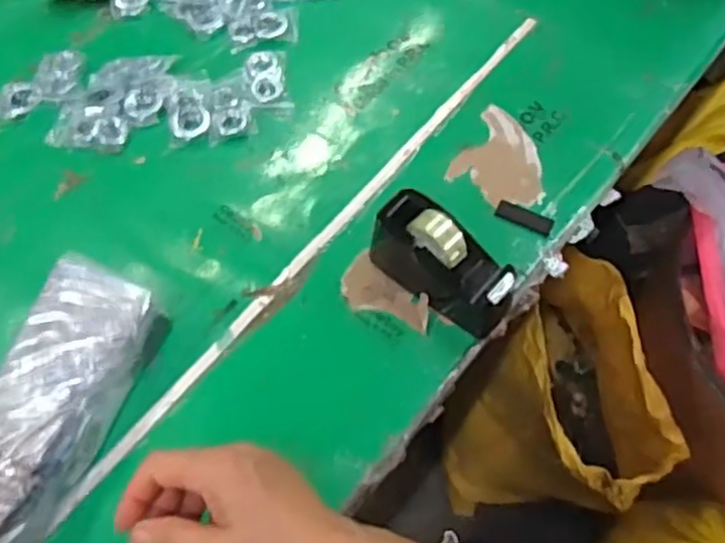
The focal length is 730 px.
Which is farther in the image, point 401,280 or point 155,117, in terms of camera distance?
point 155,117

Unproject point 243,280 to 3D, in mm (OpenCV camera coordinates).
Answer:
(-96, 7, 589)

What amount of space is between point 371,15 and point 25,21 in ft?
1.12

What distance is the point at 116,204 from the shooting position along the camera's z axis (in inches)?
24.52

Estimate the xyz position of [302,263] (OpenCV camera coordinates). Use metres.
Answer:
(-0.048, -0.006, 0.592)

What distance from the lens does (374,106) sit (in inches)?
26.02

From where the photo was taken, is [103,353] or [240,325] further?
[240,325]

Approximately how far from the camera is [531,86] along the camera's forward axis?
0.67 meters

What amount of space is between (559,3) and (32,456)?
0.60m

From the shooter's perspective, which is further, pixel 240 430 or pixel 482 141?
pixel 482 141

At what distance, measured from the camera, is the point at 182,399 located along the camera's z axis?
54.2cm

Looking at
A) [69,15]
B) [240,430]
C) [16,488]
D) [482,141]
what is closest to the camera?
[16,488]

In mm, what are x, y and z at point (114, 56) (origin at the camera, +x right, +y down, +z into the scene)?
(-233, -202, 687)

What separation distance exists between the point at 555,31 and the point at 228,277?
38.9 cm

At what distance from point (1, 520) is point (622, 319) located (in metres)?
0.58

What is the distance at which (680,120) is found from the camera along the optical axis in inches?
39.63

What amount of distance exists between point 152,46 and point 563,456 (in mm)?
562

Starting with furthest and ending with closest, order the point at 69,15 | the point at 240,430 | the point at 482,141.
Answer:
the point at 69,15
the point at 482,141
the point at 240,430

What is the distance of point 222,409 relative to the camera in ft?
1.77

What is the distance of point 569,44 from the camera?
2.261 feet

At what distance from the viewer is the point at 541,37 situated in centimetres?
69.6

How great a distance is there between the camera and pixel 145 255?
59.6 centimetres

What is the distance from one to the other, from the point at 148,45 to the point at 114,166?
0.14 m
